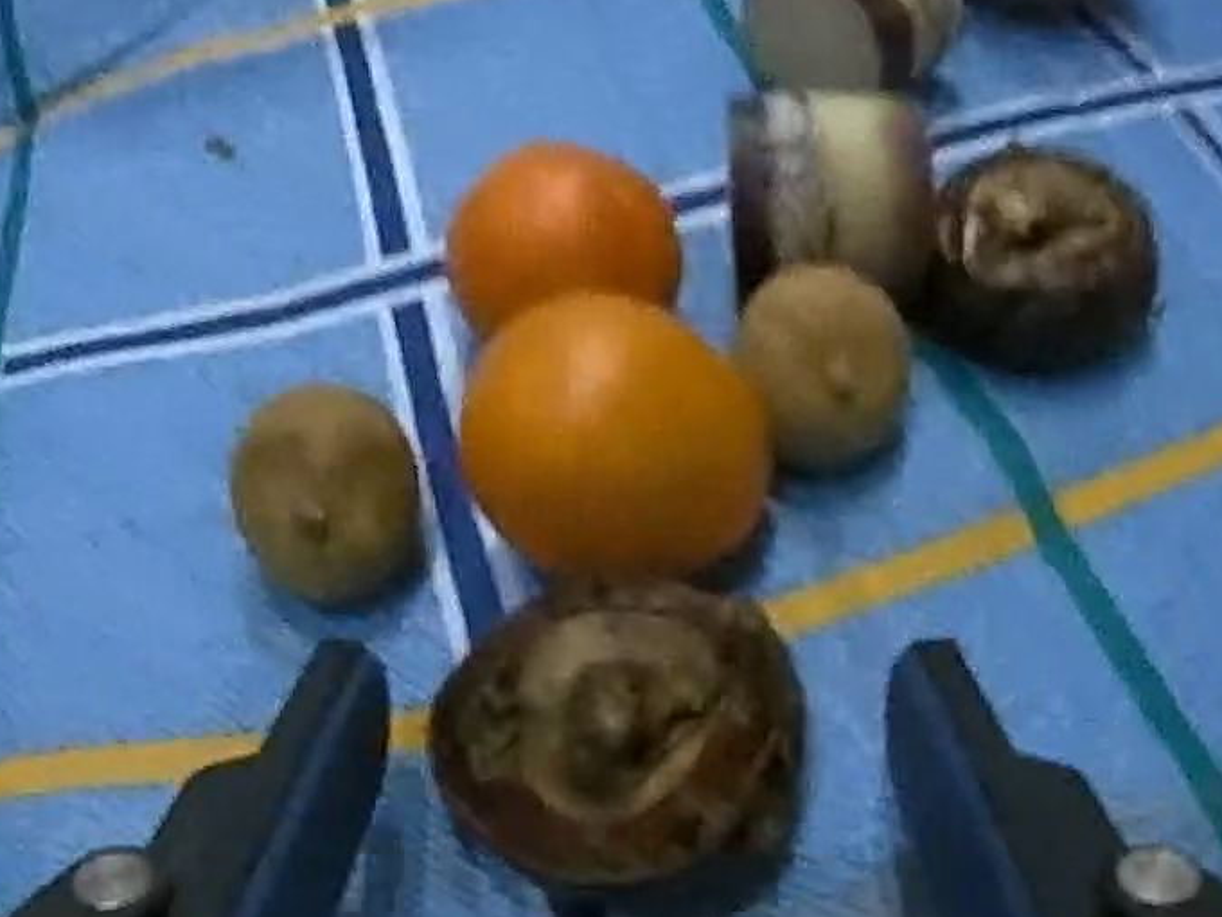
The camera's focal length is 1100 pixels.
Is the kiwi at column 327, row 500 too wide to fit in the gripper, which opens to 1.6 inches? Write 1 for yes and 0 for no. 0
right or left: to end up in the horizontal centre of the frame, which way does the kiwi move? right
